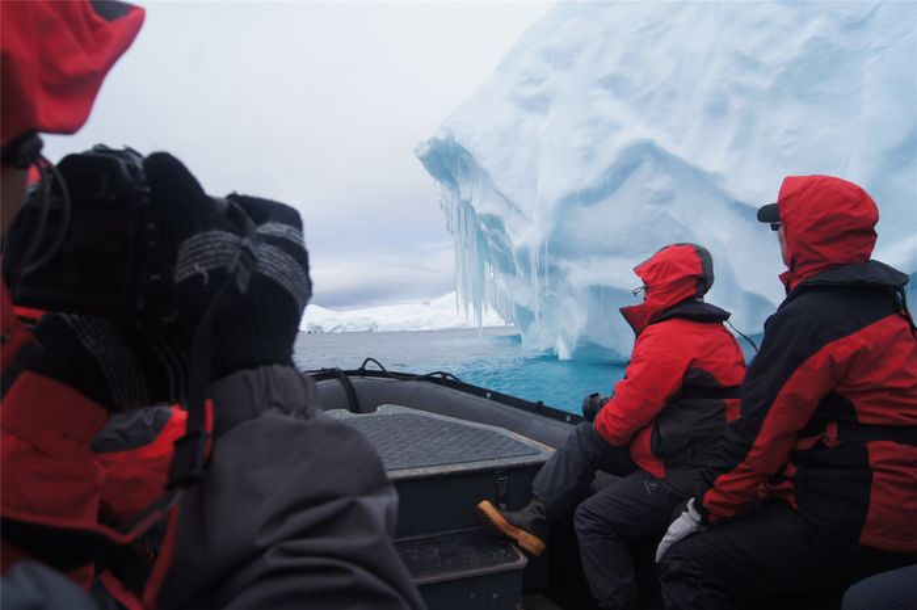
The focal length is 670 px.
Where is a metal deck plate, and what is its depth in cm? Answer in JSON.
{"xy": [437, 440], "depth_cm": 246.0}
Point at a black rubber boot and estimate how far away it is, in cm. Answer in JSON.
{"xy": [520, 524], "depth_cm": 209.6}
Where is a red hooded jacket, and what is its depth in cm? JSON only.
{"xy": [674, 370], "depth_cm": 199.0}
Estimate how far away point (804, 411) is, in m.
1.570
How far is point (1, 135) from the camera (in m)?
0.738
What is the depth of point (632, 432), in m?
2.068
